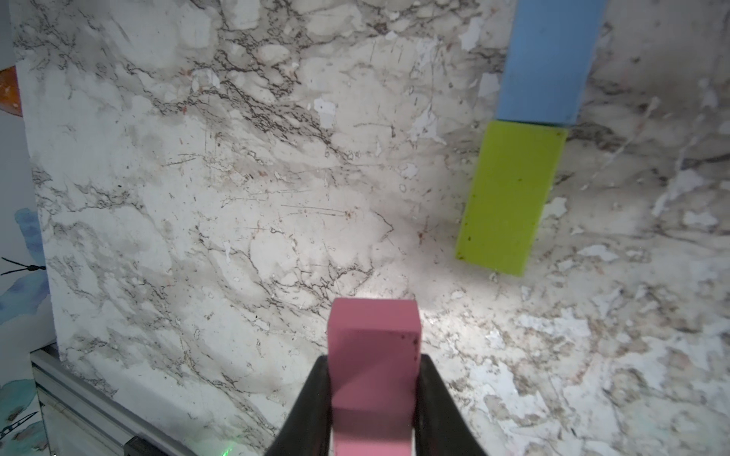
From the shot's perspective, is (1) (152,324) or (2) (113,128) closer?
(2) (113,128)

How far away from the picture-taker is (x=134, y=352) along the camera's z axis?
26.2cm

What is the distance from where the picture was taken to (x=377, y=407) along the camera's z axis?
84mm

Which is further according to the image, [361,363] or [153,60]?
[153,60]

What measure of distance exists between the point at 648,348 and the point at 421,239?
0.110 m

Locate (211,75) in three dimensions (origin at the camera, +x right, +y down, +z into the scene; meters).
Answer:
(-0.105, -0.096, 0.173)

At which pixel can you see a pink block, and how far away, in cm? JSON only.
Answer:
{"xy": [373, 328], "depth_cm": 7.7}

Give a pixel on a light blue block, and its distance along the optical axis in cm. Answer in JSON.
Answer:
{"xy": [548, 59], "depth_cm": 9.8}

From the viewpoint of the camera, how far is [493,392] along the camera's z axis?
0.143 meters

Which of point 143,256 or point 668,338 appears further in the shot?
point 143,256

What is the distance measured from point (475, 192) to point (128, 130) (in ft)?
0.882

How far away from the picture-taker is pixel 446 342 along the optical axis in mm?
147

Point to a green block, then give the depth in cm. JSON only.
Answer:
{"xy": [511, 198], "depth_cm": 11.1}

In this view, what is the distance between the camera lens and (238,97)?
0.553 feet

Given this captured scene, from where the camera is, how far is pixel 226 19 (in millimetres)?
162

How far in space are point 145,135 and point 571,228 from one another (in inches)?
11.50

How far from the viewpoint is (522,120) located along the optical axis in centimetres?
10.6

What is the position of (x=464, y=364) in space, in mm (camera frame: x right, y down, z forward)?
(56, 74, 146)

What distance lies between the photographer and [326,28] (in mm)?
142

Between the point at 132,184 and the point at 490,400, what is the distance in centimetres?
30.8
